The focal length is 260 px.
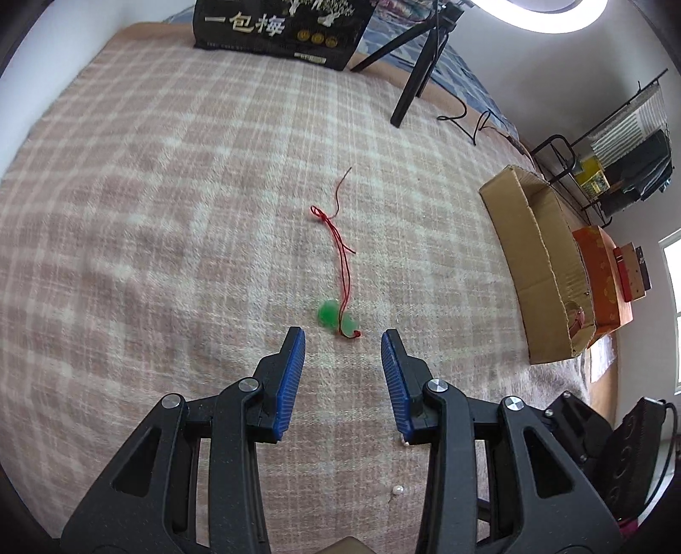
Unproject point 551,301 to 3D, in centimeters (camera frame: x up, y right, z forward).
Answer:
(-3.8, 24.0, 22.7)

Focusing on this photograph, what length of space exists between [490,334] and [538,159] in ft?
7.398

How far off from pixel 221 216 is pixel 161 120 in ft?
0.425

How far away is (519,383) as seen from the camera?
0.233 m

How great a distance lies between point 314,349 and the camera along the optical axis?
6.61 inches

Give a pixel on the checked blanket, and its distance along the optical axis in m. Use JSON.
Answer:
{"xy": [170, 214], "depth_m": 0.155}

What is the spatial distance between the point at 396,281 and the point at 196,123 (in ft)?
0.753

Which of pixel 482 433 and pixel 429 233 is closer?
pixel 482 433

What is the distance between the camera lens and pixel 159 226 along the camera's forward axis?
0.487 feet

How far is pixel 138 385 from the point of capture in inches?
4.45

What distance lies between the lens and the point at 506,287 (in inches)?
10.59

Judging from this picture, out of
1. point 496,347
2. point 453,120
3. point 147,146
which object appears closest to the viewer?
point 147,146

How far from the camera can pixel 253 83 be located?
9.21 inches

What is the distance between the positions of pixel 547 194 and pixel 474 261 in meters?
0.256

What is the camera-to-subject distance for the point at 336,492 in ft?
0.443

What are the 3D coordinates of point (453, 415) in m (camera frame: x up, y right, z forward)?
(-0.042, 0.032, 0.062)

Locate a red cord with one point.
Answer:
(341, 251)

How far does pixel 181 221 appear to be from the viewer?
157 millimetres

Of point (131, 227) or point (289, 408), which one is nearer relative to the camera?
point (289, 408)
